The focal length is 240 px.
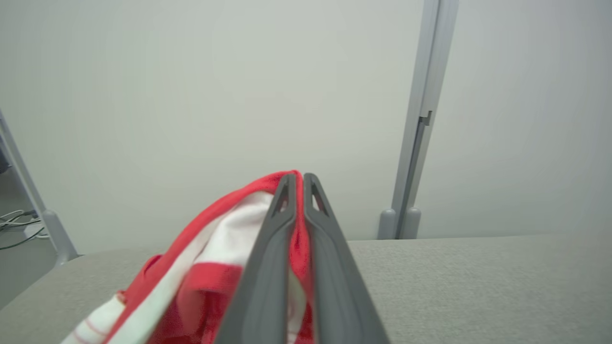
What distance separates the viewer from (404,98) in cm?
51.4

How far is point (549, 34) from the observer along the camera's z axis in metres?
0.46

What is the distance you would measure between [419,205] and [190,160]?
598 millimetres

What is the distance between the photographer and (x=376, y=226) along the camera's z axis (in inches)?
25.25

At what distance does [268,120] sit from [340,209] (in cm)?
29.3

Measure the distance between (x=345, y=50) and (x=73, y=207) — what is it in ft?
2.71

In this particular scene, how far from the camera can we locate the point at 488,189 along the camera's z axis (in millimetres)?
605

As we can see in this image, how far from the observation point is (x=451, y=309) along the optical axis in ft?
0.79

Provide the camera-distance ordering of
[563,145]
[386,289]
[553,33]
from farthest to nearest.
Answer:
[563,145]
[553,33]
[386,289]

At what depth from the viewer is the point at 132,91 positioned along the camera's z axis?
505 mm

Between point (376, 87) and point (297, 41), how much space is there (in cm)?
19.0

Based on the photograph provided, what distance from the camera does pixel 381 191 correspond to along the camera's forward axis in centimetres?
60.1

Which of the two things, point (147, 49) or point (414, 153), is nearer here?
point (147, 49)

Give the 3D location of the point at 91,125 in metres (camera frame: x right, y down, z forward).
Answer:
(-0.500, -0.090, 0.535)

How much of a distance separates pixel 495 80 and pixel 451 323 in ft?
1.69

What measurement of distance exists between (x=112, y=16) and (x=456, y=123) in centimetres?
76.6

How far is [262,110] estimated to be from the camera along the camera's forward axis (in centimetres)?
52.2

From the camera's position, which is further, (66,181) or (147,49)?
(66,181)

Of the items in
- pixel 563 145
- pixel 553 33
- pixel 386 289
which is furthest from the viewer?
pixel 563 145

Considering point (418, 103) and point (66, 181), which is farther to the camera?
point (66, 181)

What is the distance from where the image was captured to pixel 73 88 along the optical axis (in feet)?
1.64

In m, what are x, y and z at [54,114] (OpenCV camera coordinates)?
(-0.587, -0.116, 0.523)

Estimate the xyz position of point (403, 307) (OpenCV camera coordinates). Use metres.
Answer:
(0.104, 0.152, 0.246)
